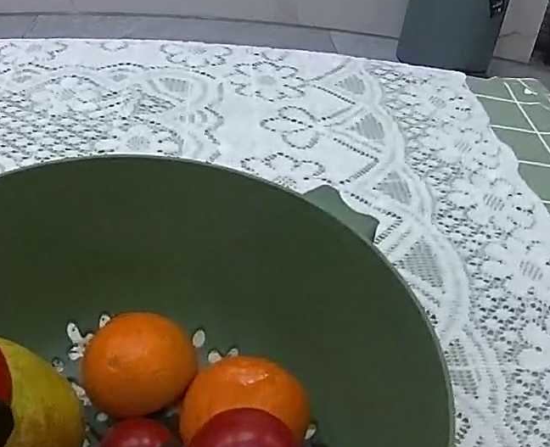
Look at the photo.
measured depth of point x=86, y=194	24.1 cm
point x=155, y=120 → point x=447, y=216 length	20.1 cm
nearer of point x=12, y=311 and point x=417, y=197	point x=12, y=311
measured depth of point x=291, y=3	164.9 cm
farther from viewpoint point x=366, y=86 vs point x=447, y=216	point x=366, y=86
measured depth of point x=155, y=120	42.3 cm
